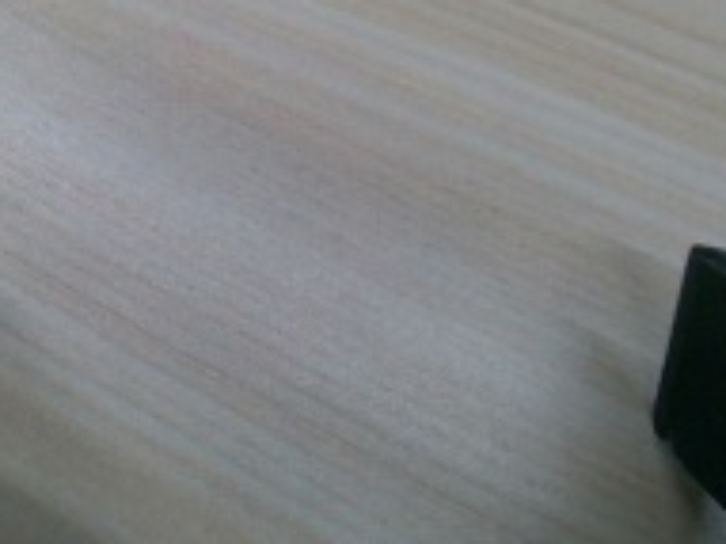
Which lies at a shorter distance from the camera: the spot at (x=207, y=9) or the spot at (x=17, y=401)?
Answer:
the spot at (x=17, y=401)
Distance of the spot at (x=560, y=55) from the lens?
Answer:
130 millimeters
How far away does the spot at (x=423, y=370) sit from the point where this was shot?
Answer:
108 millimeters
